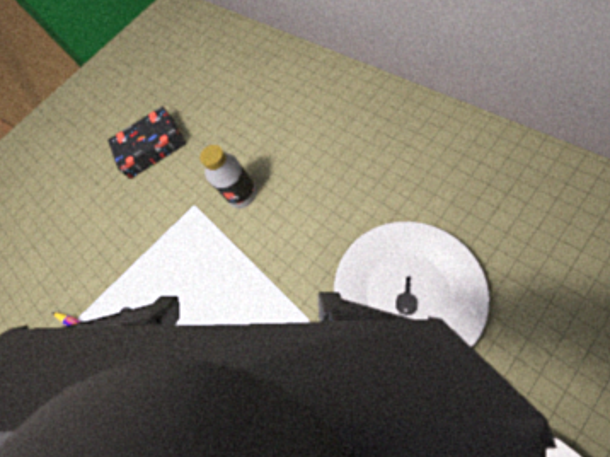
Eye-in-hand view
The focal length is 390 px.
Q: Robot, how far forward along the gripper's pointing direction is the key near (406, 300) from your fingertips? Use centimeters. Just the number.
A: 26.3
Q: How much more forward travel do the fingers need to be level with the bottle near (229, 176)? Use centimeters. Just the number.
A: 32.9
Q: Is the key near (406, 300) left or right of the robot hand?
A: right
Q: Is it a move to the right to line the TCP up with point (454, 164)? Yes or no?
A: yes
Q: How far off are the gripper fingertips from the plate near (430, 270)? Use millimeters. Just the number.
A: 333
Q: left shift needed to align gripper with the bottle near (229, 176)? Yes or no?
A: yes
